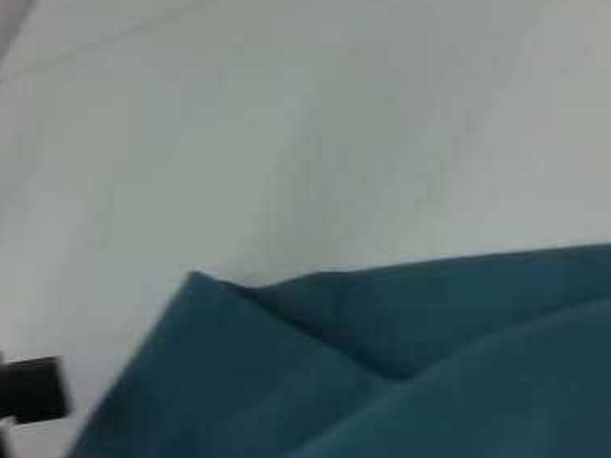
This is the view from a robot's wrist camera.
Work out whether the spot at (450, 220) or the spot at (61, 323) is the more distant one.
the spot at (61, 323)
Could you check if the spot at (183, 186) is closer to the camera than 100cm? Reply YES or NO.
YES
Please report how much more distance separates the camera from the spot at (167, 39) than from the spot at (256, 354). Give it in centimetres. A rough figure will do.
27cm
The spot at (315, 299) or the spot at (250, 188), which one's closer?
the spot at (315, 299)
